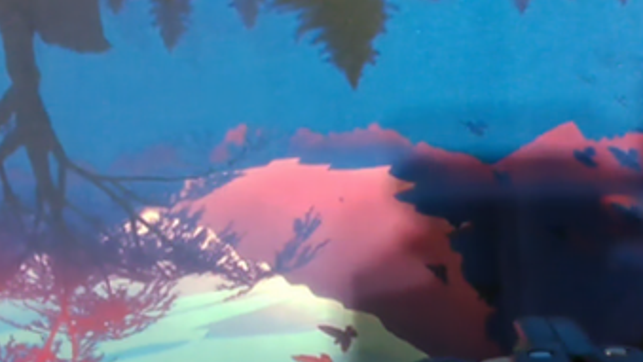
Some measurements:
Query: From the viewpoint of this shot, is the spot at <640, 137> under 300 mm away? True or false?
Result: False.
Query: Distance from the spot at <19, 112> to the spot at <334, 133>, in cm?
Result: About 15.2 cm.
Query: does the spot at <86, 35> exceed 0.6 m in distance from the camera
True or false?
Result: False.
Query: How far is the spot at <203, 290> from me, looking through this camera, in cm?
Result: About 44.3 cm.
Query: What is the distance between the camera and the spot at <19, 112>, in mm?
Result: About 432 mm.
